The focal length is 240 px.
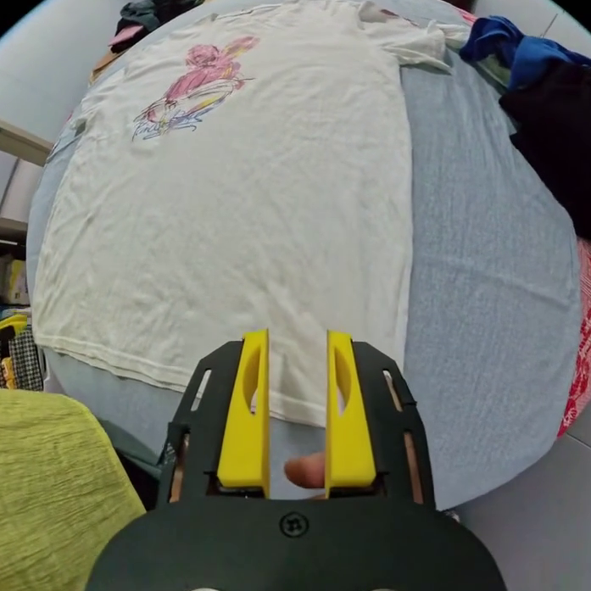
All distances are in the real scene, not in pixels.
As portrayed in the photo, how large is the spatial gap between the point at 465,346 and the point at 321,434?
0.568 ft

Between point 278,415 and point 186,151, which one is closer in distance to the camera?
point 278,415

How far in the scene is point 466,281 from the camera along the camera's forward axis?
0.674 ft

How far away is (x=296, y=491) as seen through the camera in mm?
202

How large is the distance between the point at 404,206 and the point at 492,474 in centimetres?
33.1

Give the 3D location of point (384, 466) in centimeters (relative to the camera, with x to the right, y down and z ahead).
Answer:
(2.6, 4.8, 5.3)

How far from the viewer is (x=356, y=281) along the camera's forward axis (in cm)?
21.9

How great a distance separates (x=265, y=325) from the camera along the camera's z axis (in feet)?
0.75

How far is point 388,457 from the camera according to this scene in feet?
0.18

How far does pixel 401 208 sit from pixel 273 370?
206mm

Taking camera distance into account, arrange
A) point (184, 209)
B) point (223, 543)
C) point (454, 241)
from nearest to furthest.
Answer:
1. point (223, 543)
2. point (454, 241)
3. point (184, 209)

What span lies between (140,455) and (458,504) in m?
0.44

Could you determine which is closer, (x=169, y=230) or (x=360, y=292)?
(x=360, y=292)

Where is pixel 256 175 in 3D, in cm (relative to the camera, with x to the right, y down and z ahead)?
(-4.3, -13.6, 25.1)

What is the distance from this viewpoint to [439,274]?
21.1 cm

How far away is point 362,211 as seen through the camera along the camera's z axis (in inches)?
8.91

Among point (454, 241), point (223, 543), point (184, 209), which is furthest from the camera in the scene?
point (184, 209)

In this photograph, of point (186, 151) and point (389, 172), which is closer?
point (389, 172)

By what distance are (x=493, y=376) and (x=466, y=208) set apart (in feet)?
0.60

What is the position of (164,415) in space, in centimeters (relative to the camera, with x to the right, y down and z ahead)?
(-16.4, 13.8, 23.7)

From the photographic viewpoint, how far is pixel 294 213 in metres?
0.24

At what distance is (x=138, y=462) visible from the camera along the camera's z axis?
0.781ft

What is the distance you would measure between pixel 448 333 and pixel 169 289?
30.2 centimetres
